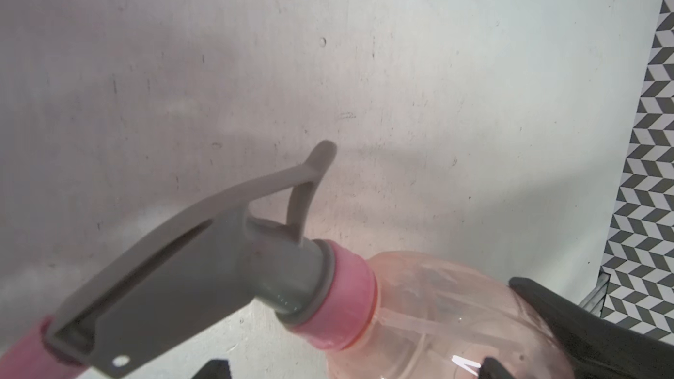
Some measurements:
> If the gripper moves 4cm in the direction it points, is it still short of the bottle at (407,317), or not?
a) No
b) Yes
a
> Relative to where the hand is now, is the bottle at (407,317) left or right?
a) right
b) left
a
